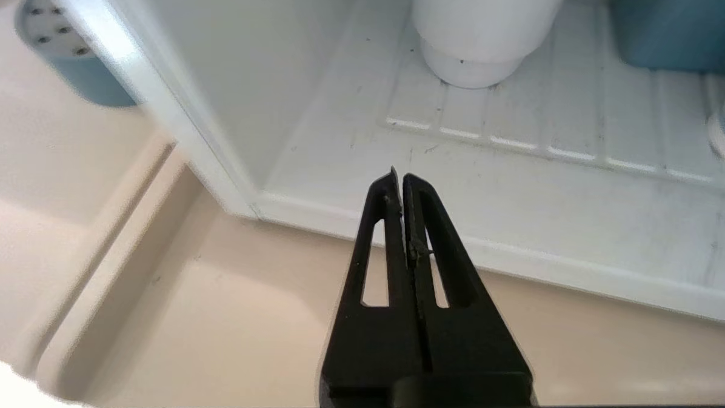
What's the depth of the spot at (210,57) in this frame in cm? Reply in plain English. The spot at (210,57) sits 15.6 cm from the camera.
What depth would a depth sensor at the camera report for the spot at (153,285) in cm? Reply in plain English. The spot at (153,285) appears at a camera distance of 24.9 cm.
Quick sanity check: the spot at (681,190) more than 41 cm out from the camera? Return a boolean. false
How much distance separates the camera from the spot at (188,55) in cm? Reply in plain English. Looking through the camera, the spot at (188,55) is about 14.4 cm away.
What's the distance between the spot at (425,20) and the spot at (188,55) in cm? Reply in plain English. In the real scene, the spot at (425,20) and the spot at (188,55) are separated by 12.5 cm, point to point.
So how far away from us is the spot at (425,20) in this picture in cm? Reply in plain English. Judging by eye, the spot at (425,20) is 20.9 cm from the camera.
